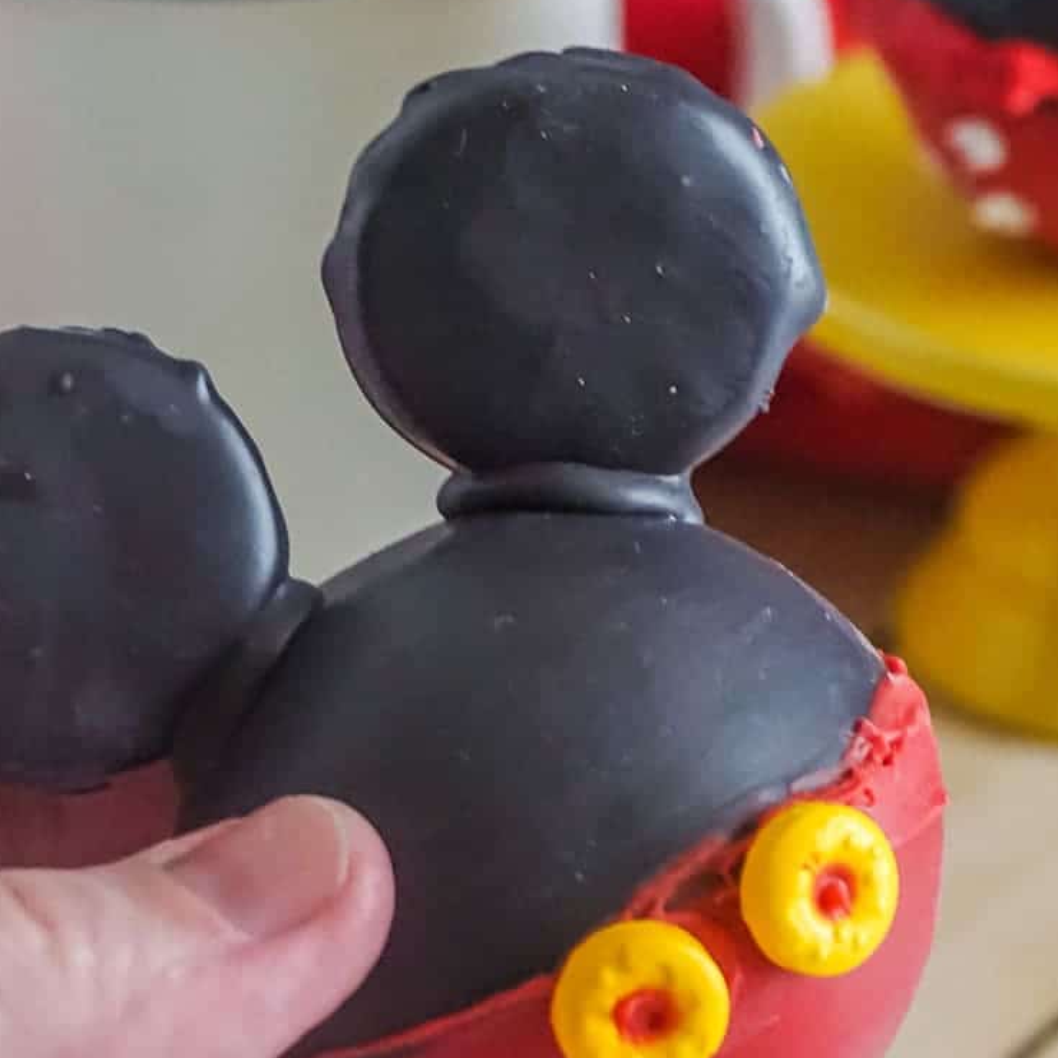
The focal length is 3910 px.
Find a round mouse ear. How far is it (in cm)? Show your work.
Pixel: (571, 267)
Opposite edges: (323, 267), (816, 267)
Apparent size = 816 − 323 = 493 px
Physical size ≈ 4.1 cm
Depth = focal length × physical size / apparent size = 3910 × 4.1 / 493 = 32.5 cm
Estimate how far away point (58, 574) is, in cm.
32.3
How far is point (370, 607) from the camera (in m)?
0.33
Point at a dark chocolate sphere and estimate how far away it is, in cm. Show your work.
Pixel: (541, 730)
Opposite edges: (189, 823), (835, 611)
Apparent size = √((835 − 189)² + (823 − 611)²) = 680 px
Physical size ≈ 5.6 cm
Depth = focal length × physical size / apparent size = 3910 × 5.6 / 680 = 32.2 cm
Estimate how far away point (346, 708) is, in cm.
32.6
